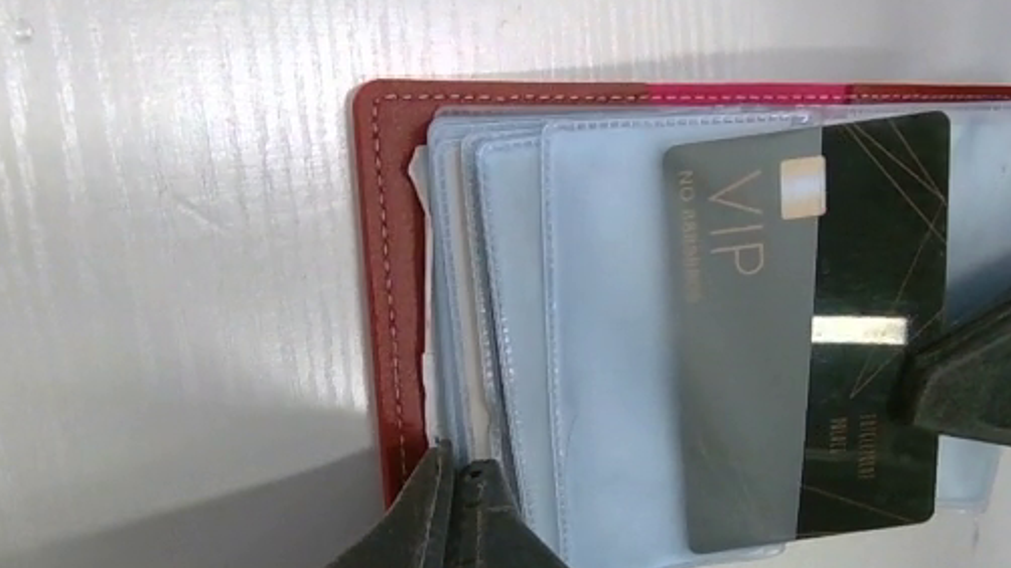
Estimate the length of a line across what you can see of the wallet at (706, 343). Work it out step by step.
Physical span ≈ 10.6 cm
Opposite edges: (705, 559), (709, 86)
Span in pixels = √((709 - 705)² + (559 - 86)²) = 473 px
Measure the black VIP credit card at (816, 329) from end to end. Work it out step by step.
Physical span ≈ 8.0 cm
Opposite edges: (806, 130), (828, 532)
Span in pixels = √((828 - 806)² + (532 - 130)²) = 403 px
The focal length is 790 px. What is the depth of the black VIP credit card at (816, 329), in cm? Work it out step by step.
Distance = focal length × physical span / span in pixels = 790 × 8.0 / 403 = 15.7 cm
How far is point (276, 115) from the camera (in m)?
0.128
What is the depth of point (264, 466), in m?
0.136
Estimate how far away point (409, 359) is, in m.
0.145
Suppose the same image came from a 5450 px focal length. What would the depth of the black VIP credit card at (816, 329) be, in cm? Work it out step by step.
Distance = focal length × physical span / span in pixels = 5450 × 8.0 / 403 = 108.2 cm
